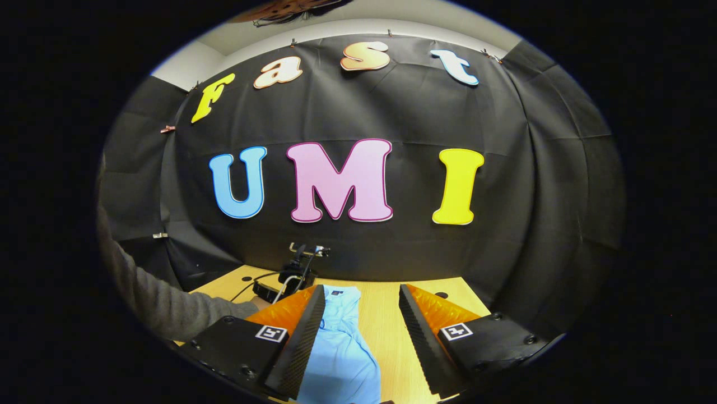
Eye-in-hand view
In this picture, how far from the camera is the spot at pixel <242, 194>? The spot at pixel <242, 194> sits about 605 millimetres away.
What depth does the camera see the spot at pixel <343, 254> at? Close to 680 millimetres.
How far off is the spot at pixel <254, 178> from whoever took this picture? Depth: 594 millimetres.
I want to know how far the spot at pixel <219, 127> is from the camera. Approximately 545 millimetres.
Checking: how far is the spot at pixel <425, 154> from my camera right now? It's about 561 millimetres away.
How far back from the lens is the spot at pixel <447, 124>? Maybe 531 millimetres.
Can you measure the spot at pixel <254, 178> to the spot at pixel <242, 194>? 95 millimetres
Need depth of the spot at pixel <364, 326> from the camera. Looks like 417 millimetres.
